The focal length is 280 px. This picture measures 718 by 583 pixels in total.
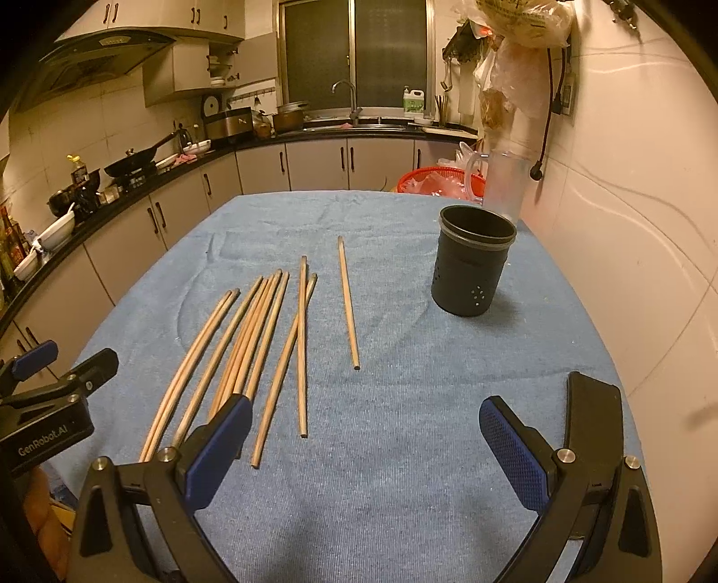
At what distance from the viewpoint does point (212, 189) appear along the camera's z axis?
1263mm

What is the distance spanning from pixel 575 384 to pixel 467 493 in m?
0.153

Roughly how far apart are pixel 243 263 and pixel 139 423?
26.5cm

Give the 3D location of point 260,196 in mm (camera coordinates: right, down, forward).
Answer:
(-254, -297, 603)

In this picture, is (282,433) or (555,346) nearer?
(282,433)

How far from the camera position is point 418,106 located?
149.2 centimetres

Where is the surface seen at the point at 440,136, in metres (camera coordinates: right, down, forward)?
(0.409, -0.952, 1.189)

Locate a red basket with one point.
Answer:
(431, 182)

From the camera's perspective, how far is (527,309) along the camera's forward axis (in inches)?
11.84

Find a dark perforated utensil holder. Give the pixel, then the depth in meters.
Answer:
[471, 267], 0.250 meters

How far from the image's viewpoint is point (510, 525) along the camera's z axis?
133 millimetres

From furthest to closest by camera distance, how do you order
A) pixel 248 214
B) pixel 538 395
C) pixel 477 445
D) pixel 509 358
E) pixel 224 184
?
pixel 224 184, pixel 248 214, pixel 509 358, pixel 538 395, pixel 477 445

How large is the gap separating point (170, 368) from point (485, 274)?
0.337m

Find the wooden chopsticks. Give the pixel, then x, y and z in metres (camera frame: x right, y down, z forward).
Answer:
[251,341], at (-0.111, 0.024, 0.260)

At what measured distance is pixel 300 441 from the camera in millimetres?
190

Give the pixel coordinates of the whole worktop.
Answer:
[404,449]

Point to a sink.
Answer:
(374, 126)

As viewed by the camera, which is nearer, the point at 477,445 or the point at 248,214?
the point at 477,445

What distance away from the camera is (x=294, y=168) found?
1.432 meters

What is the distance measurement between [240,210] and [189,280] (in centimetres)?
26.9

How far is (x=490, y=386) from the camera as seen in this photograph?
0.736 ft

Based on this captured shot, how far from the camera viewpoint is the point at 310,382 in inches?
9.09

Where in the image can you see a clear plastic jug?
[498,189]
